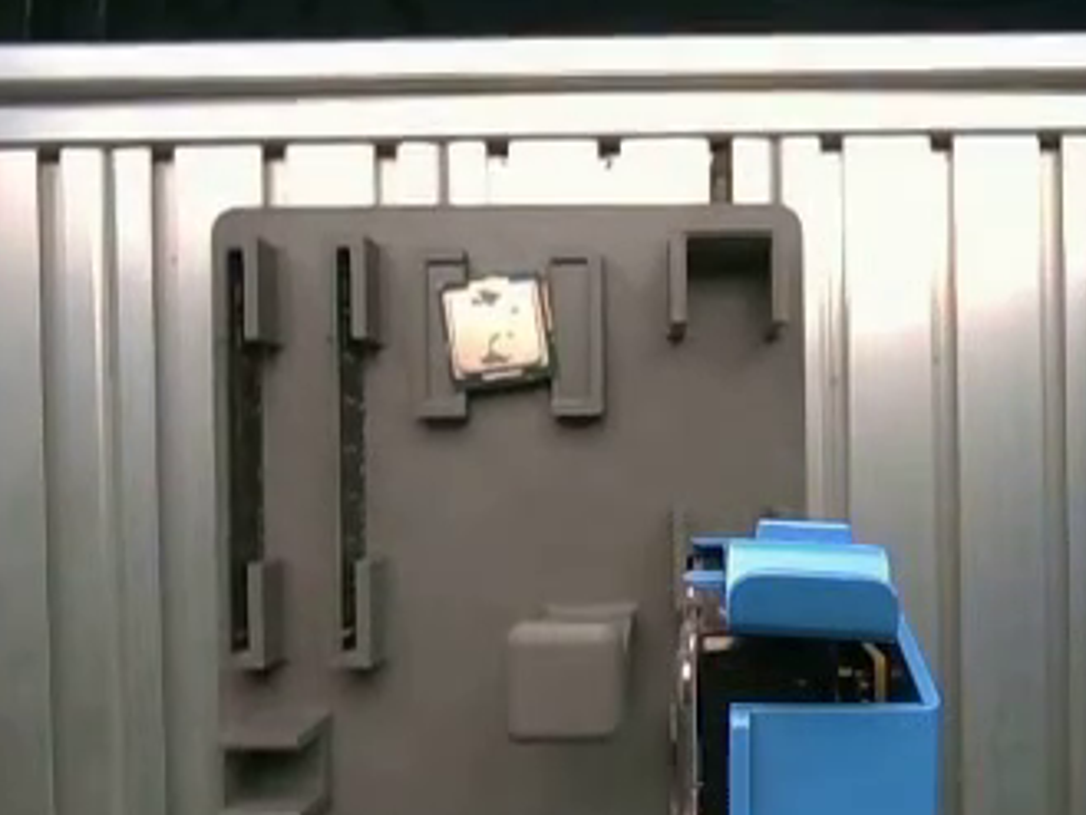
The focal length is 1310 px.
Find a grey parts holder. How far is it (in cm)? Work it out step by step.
Location: (443, 555)
Edges: (219, 518), (754, 518)
Size in pixels = 754 − 219 = 535 px
Real size ≈ 18.3 cm
Distance from the camera = focal length × real size ÷ size in pixels = 1310 × 18.3 ÷ 535 = 44.8 cm
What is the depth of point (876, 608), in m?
0.14
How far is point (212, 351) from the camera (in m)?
0.46
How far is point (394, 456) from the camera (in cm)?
45.9
